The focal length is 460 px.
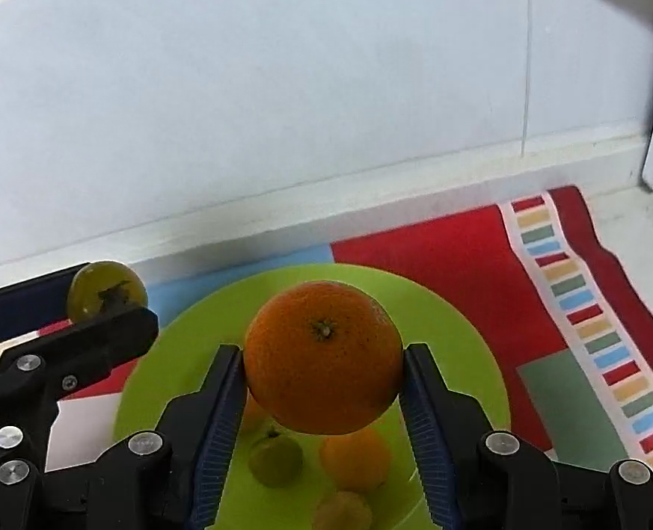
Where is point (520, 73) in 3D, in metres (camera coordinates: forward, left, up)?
(0.276, -0.134, 0.129)

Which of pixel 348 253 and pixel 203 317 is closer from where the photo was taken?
pixel 203 317

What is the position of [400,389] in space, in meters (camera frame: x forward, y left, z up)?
(0.116, -0.019, -0.033)

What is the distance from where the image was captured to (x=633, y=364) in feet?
0.767

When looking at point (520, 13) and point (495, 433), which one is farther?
point (520, 13)

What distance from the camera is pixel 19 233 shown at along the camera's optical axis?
0.292m

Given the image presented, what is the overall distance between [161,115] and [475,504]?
0.262 meters

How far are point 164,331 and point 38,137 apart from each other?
0.153 meters

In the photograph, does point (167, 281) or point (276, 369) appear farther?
point (167, 281)

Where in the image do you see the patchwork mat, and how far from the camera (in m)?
(601,317), 0.263 m

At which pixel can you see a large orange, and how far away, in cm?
[324, 367], 10.6 cm

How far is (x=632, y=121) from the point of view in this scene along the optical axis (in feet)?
1.034

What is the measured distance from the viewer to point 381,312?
4.61 inches

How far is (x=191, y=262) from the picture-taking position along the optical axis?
318 mm

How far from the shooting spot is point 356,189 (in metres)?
0.315

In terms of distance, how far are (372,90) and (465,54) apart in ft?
0.216

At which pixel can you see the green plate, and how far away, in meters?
[473,362], 0.241 meters

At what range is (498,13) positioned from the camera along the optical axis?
0.244 metres

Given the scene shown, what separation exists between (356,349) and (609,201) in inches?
13.01

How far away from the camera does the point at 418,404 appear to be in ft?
0.326
